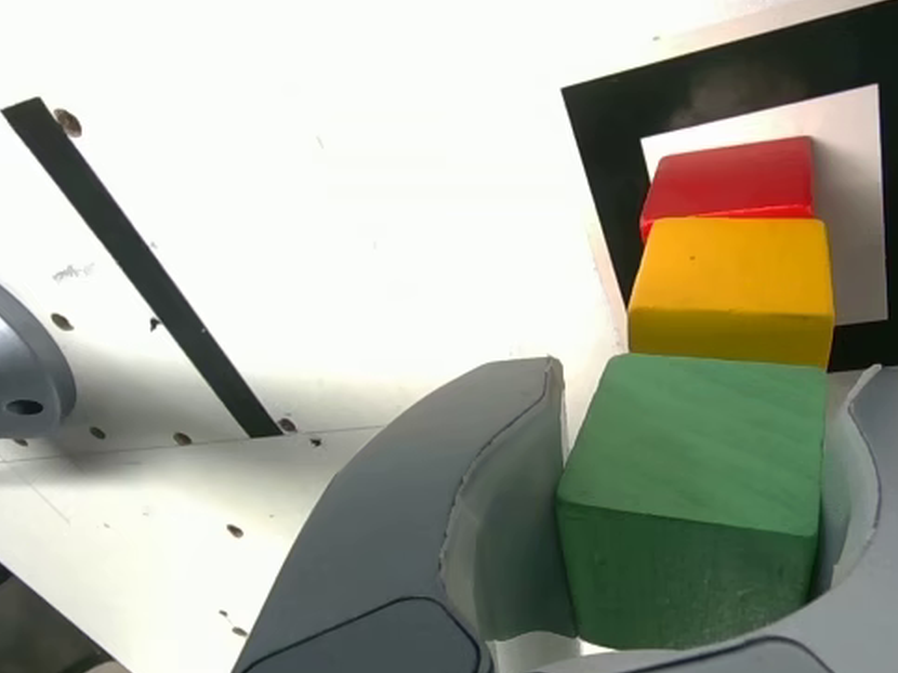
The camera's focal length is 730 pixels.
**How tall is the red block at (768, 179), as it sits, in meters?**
It stands 0.037 meters high.

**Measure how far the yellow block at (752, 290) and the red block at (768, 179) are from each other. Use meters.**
0.047 meters

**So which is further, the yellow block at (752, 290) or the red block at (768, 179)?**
That's the red block.

